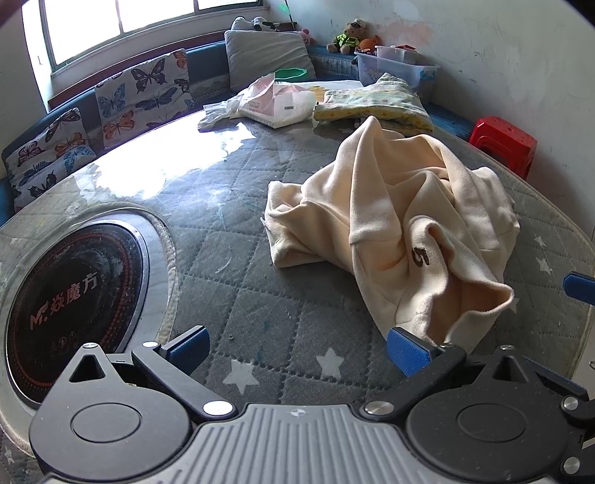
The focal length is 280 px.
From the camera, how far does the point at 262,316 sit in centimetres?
19.8

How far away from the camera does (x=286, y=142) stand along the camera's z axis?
0.365 meters

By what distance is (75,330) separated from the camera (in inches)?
7.61

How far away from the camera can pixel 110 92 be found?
1.119 m

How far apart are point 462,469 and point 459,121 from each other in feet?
5.162

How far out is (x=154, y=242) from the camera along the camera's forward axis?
0.254 meters

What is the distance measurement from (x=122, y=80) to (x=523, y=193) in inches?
74.01

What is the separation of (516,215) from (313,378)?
305 millimetres

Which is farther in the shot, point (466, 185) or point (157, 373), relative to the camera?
point (466, 185)

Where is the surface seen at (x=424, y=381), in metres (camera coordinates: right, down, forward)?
(0.038, 0.036, 0.072)

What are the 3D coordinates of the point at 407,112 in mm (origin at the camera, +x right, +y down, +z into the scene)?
(159, -221, 343)

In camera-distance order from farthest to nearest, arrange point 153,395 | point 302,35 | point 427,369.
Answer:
point 302,35 → point 427,369 → point 153,395

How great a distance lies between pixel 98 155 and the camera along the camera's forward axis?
1205 millimetres

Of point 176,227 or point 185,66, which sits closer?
point 176,227

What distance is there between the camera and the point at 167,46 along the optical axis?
1.442 m

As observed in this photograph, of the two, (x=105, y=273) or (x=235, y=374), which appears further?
(x=105, y=273)

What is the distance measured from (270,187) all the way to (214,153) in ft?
0.533

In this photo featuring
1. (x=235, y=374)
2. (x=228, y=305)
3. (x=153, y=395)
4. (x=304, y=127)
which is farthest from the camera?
(x=304, y=127)

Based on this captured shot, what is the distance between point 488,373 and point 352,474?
0.058 meters

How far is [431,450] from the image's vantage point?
4.1 cm

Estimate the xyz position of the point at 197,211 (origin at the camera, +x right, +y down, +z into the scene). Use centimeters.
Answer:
(-10.9, -5.4, 27.8)

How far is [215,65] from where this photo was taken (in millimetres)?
1450

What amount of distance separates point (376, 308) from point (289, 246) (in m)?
0.082
